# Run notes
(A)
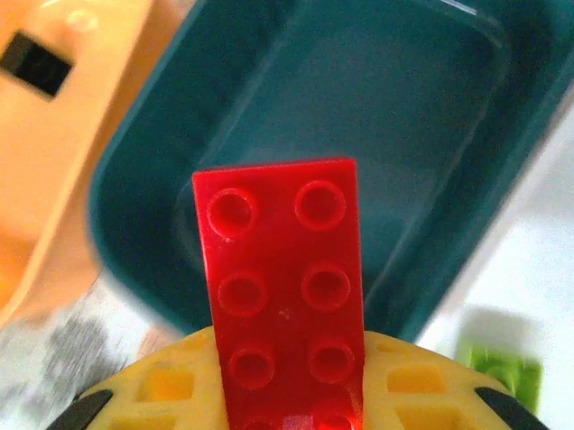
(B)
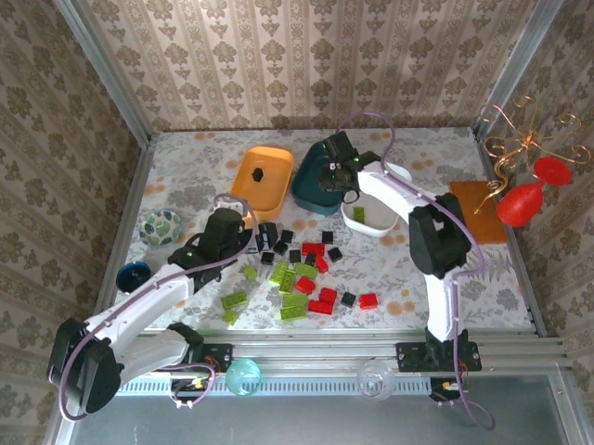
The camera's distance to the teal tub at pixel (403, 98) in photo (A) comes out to 8.3 inches.
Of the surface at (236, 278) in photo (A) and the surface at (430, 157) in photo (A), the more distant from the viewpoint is the surface at (430, 157) in photo (A).
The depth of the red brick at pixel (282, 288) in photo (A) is 2.6 inches.
